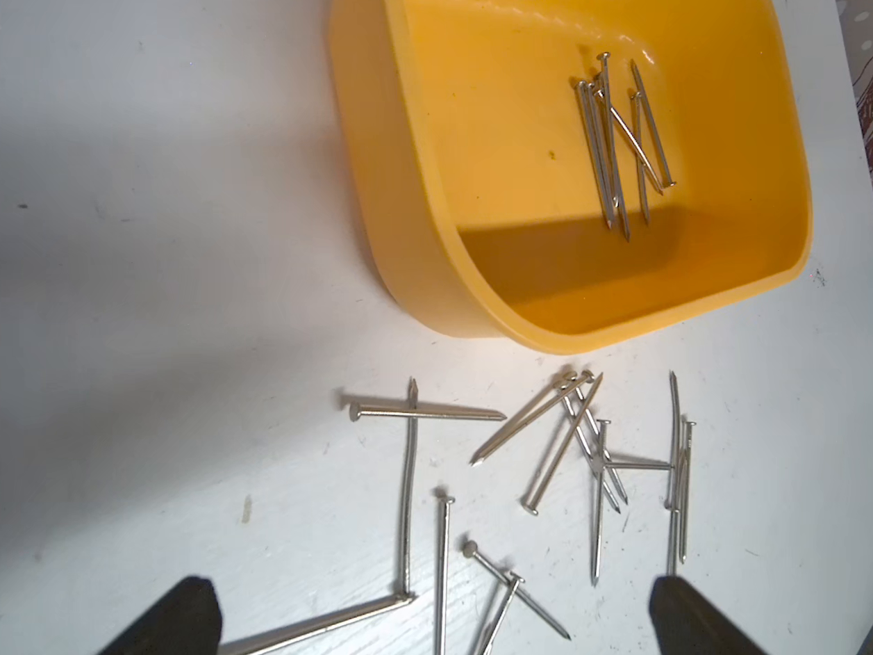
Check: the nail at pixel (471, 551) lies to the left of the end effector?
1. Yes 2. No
2
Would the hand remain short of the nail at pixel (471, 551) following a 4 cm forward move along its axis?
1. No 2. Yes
2
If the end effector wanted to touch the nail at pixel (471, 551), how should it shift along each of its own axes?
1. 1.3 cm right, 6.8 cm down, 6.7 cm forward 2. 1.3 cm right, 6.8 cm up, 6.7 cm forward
1
